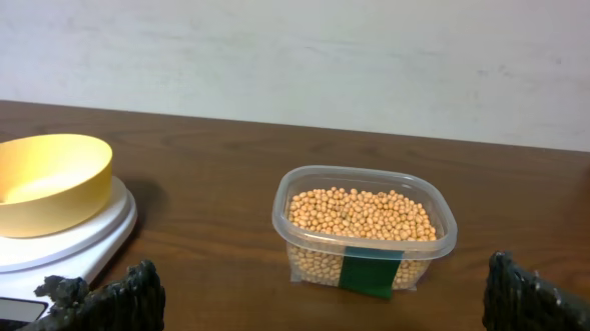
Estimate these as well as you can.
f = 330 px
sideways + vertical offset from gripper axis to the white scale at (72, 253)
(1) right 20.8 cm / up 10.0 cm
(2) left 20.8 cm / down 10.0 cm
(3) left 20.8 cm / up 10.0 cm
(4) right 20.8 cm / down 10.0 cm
(2)
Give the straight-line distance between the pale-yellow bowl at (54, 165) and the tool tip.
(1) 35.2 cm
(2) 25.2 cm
(1)
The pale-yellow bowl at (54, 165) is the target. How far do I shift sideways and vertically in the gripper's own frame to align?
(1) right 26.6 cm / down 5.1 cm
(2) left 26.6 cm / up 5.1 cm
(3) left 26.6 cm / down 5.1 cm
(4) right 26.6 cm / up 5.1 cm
(3)
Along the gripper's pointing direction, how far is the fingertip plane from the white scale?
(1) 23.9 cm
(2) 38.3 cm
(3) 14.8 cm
(3)
